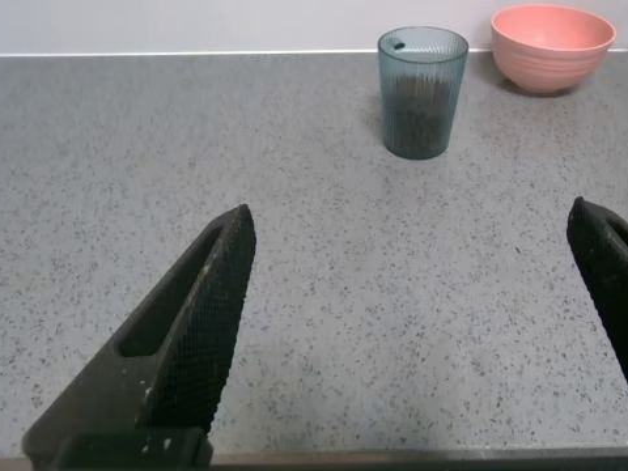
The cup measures 73mm across.
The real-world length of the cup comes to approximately 132mm.
